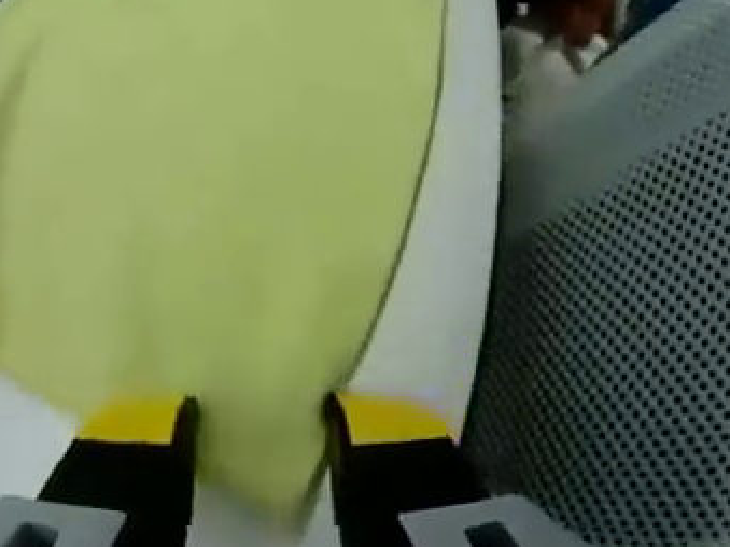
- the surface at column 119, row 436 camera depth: 8.4 centimeters
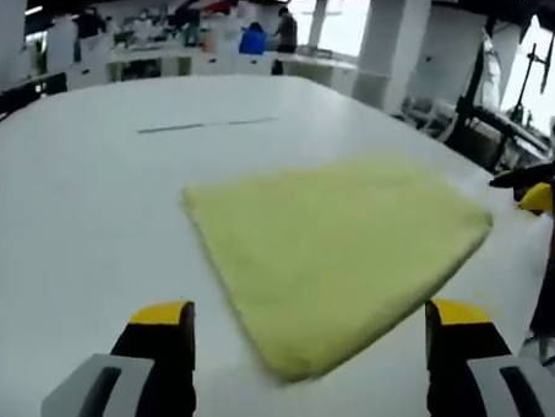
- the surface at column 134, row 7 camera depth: 360.4 centimeters
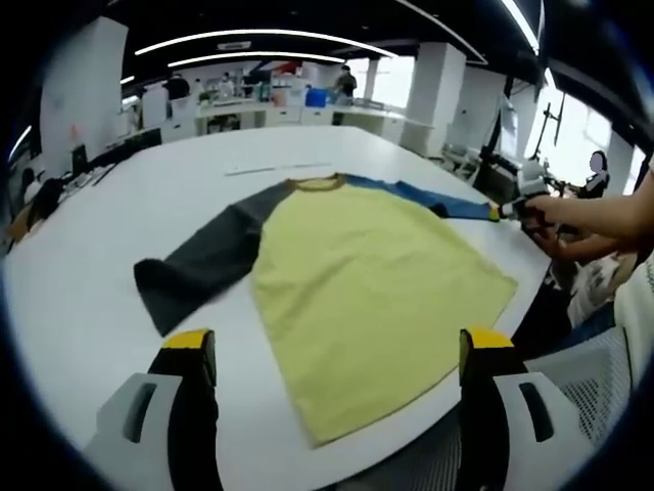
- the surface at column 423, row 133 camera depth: 341.6 centimeters
